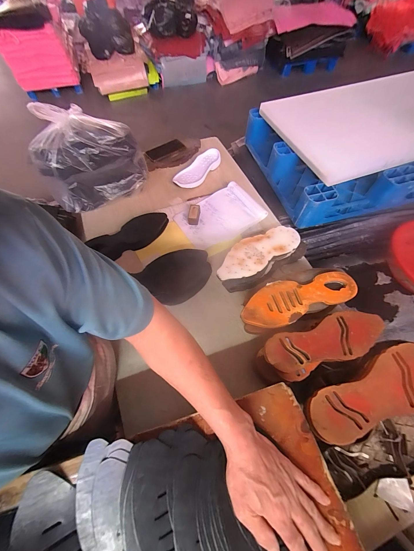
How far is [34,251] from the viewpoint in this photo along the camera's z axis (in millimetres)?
203

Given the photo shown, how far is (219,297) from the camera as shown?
69.7cm

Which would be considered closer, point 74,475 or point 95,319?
point 95,319

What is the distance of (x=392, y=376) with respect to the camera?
45.9 centimetres

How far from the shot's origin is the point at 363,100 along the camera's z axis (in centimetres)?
108.1

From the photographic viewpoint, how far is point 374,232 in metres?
1.091

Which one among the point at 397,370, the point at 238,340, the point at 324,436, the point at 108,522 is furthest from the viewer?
the point at 238,340

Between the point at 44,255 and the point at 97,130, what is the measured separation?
65.5 cm

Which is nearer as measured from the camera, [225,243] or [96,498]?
[96,498]

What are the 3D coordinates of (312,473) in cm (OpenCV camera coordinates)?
(15.8, 29.7, 34.2)

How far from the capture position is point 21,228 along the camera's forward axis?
0.655 ft

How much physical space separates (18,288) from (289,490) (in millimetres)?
402

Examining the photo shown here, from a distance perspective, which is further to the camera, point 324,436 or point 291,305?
point 291,305

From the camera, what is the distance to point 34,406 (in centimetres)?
25.7

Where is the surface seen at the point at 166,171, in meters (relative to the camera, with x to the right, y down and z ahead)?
(-0.175, -0.443, 0.956)

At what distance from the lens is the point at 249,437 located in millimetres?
320

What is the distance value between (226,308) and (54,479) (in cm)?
49.3

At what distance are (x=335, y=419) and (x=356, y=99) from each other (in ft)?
4.478

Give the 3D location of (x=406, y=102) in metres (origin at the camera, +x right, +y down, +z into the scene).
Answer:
(0.923, -0.805, 1.057)

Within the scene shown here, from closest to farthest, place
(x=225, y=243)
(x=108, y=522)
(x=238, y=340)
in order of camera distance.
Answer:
(x=108, y=522) < (x=238, y=340) < (x=225, y=243)

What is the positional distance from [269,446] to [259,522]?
0.267ft

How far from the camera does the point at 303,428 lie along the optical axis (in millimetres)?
371

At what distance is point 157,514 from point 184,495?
0.130 feet
